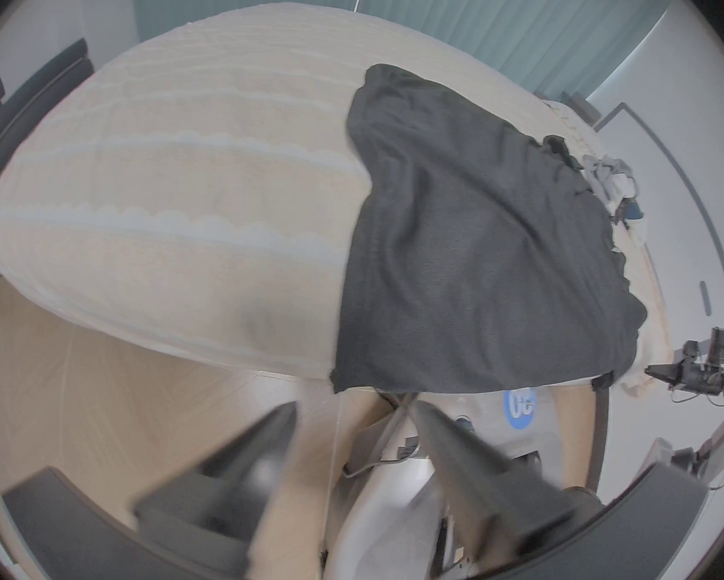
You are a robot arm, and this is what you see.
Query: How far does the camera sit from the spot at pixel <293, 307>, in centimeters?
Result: 11.3 centimeters
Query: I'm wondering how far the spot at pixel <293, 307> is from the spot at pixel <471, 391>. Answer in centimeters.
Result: 13.7 centimeters
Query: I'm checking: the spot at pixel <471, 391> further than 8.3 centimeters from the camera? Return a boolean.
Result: true
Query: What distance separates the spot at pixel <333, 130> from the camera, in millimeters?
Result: 160 millimeters
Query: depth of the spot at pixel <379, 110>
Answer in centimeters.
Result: 18.4 centimeters
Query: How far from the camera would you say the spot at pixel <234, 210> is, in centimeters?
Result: 11.3 centimeters
